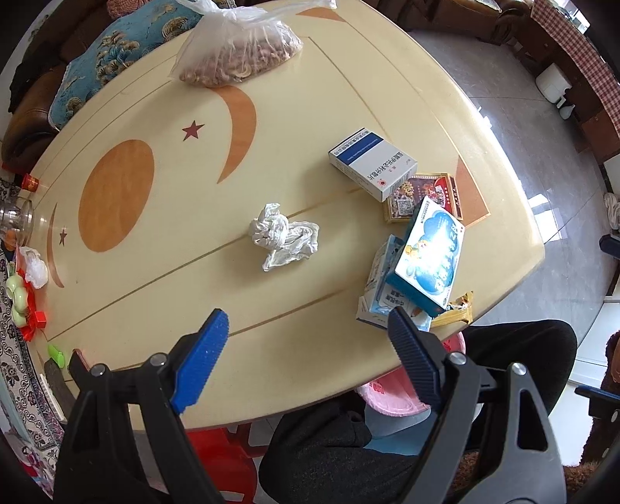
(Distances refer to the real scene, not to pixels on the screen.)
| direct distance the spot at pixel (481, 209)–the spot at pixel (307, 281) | 26.2 centimeters |
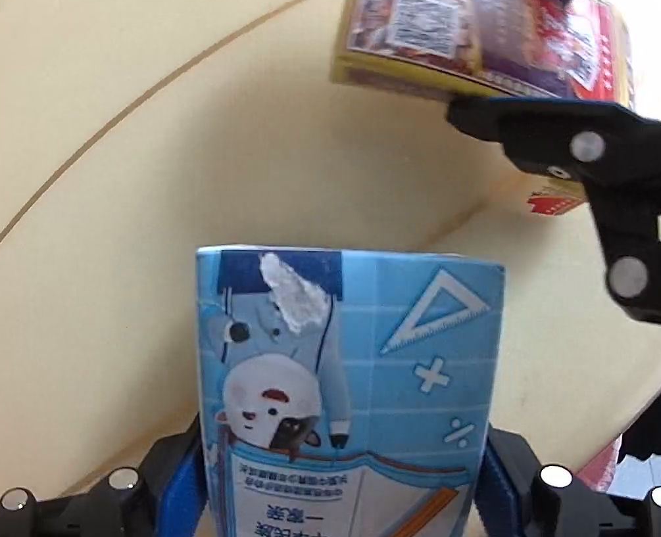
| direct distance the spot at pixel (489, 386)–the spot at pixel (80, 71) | 17.5 centimeters |
